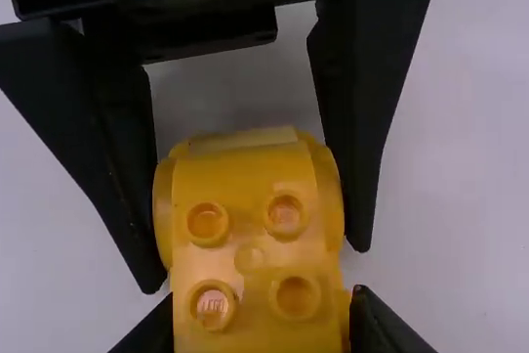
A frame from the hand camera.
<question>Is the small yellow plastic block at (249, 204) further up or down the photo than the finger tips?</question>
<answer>up</answer>
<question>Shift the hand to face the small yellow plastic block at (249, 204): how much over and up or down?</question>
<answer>left 0.5 centimetres, up 2.8 centimetres</answer>
